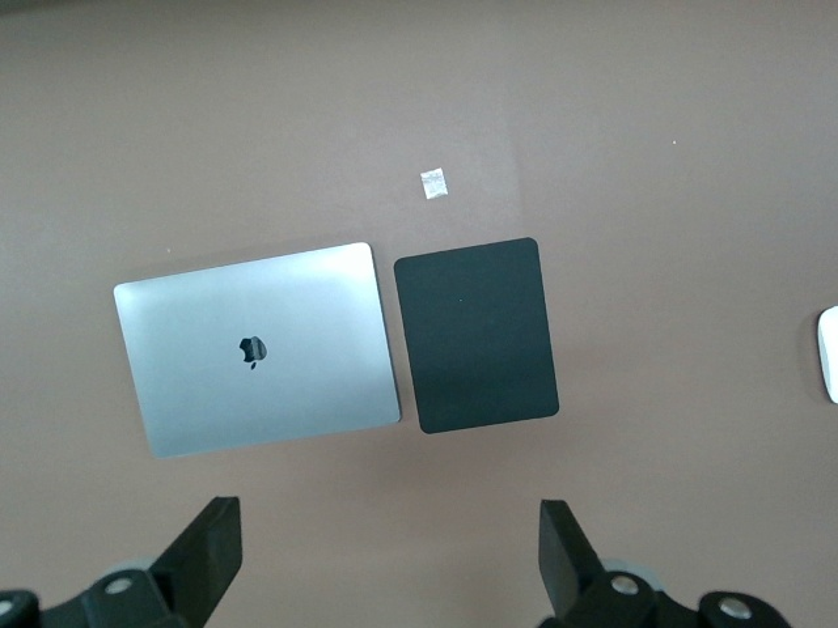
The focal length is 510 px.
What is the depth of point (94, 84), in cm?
56.4
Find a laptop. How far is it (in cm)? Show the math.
Pixel: (257, 352)
Edges: (133, 375), (383, 331)
Apparent span = √((383 - 133)² + (375 - 331)²) = 254 px
Real span ≈ 30.1 cm
Distance from the camera = focal length × real span / apparent span = 510 × 30.1 / 254 = 60.4 cm
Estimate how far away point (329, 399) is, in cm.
58.6
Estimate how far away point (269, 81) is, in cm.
55.6
